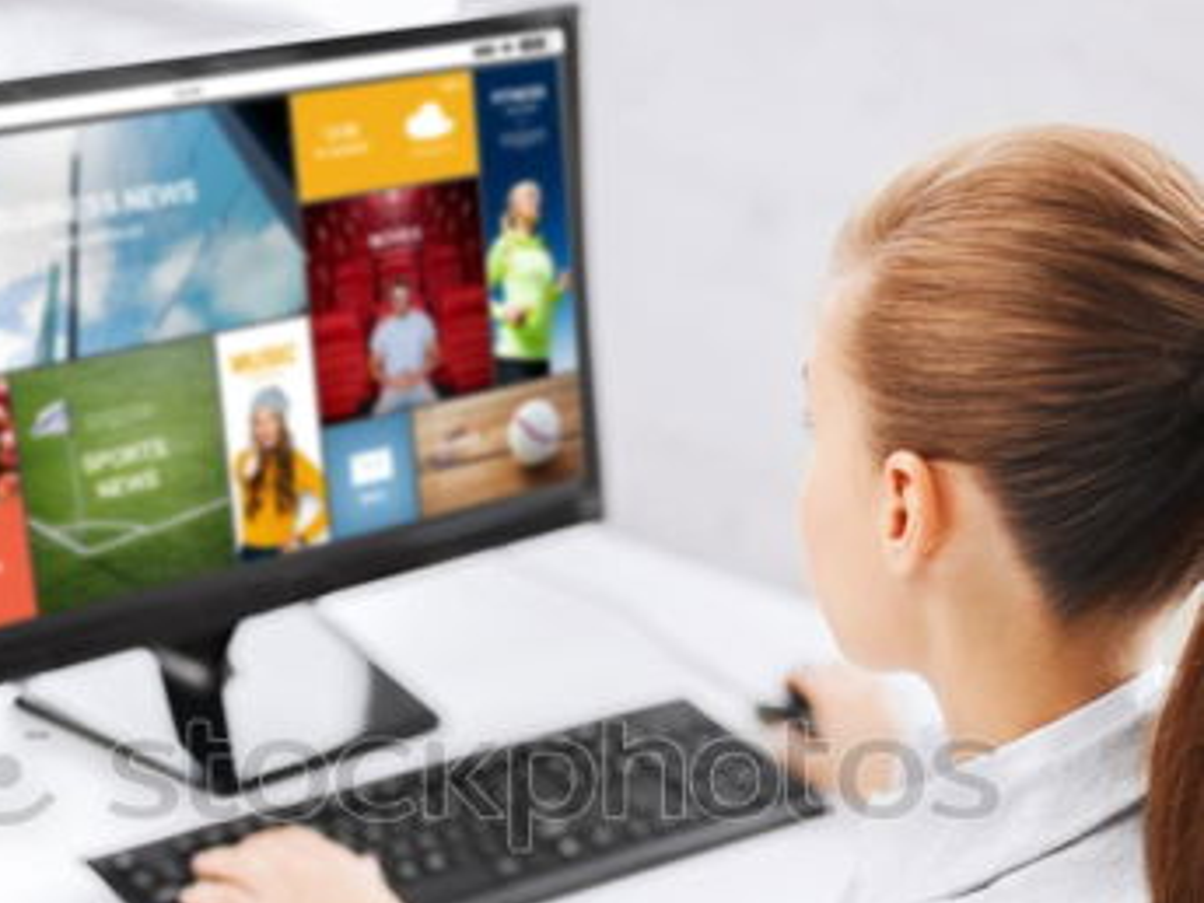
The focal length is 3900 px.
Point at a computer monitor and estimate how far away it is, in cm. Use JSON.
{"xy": [211, 344], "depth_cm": 233.5}
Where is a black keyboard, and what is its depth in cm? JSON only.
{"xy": [491, 827], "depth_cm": 233.9}
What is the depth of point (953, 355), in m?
1.87
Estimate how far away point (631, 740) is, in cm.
244.0
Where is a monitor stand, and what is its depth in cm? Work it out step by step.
Location: (236, 701)
Edges: (22, 708), (421, 701)
Size in pixels = sqrt((421 - 22)^2 + (708 - 701)^2) = 399 px
Actual size: about 25.4 cm
Distance from the camera = focal length * actual size / size in pixels = 3900 * 25.4 / 399 = 248.3 cm
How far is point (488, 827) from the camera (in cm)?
233.9
